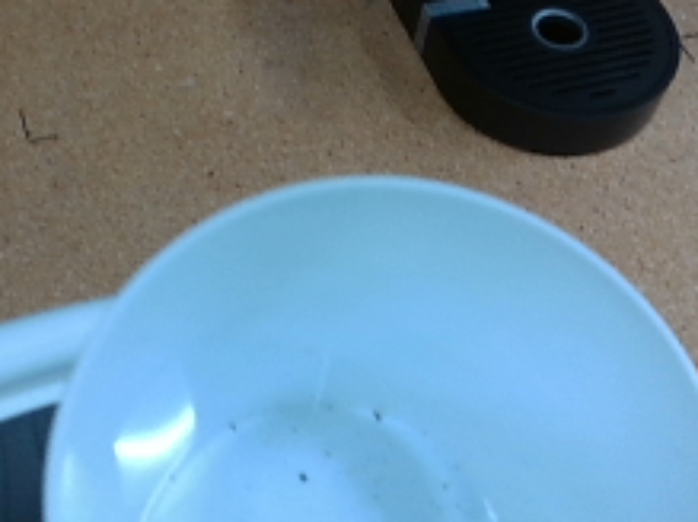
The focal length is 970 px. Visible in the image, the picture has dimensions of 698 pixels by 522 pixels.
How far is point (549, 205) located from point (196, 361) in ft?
1.094

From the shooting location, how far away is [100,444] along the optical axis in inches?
4.78

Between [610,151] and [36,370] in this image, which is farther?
[610,151]

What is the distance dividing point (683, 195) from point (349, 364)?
0.345m

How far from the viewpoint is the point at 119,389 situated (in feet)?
0.404

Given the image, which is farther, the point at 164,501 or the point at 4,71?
the point at 4,71

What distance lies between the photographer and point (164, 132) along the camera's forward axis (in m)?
0.454

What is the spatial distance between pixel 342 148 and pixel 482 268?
334 mm

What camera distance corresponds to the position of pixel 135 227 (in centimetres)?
42.4

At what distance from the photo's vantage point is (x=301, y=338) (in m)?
0.158

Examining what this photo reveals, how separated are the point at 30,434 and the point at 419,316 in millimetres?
81

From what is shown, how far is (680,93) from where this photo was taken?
506mm

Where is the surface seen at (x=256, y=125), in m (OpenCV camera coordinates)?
(-0.044, -0.065, 0.463)

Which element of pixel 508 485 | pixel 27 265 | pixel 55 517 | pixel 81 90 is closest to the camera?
pixel 55 517

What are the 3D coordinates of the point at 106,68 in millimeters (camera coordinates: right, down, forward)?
(-119, -95, 472)

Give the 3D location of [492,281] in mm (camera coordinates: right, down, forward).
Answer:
(20, 3, 134)

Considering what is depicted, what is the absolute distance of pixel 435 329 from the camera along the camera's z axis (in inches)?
5.94

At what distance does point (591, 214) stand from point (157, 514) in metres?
0.331

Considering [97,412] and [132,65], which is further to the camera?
[132,65]

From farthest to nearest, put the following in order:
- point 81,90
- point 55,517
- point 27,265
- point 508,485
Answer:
point 81,90 → point 27,265 → point 508,485 → point 55,517

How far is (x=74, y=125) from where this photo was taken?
451 mm

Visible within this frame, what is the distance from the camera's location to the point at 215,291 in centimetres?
13.1

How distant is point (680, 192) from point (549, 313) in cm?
36.4
